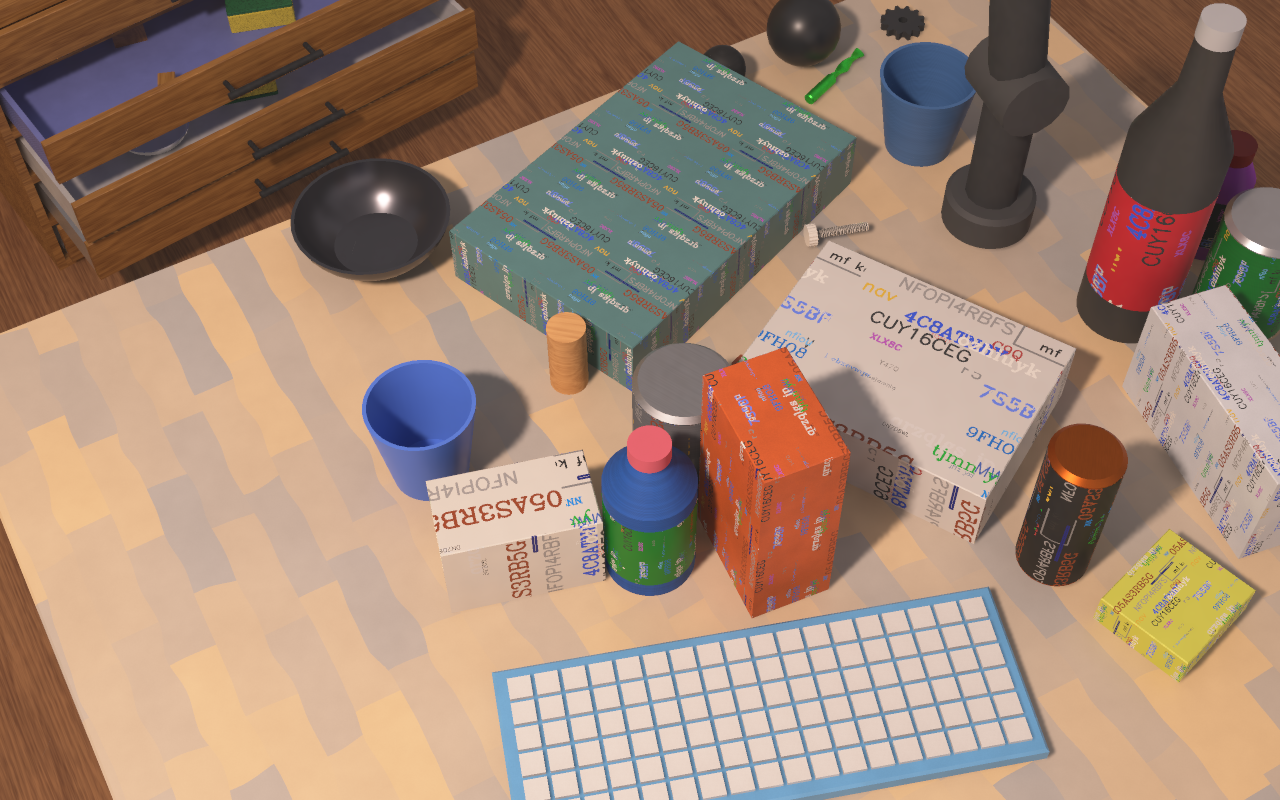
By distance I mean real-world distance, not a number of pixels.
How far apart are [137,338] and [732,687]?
1.871ft

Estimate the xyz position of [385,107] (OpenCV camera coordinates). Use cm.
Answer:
(-39.0, -44.8, 254.7)

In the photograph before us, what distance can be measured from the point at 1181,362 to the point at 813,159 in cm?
34.9

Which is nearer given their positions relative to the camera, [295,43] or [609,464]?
[609,464]

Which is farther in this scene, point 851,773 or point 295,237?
point 295,237

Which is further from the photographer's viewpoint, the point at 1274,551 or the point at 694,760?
the point at 1274,551

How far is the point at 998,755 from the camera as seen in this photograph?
1.108 m

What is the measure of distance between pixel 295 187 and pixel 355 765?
1689mm

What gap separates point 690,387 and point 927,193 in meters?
0.379

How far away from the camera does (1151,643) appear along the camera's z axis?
1.150m

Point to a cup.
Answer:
(421,420)

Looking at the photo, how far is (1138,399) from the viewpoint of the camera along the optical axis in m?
1.290

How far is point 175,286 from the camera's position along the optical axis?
1381 mm

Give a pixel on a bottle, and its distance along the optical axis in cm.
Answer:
(649, 513), 111.9 cm

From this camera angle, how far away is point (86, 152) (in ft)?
7.438

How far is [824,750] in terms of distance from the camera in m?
1.110

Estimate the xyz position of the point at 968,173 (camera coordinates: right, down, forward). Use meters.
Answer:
(0.272, -0.187, 1.377)

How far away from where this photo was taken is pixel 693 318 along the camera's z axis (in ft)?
4.354

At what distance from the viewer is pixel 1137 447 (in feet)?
4.183
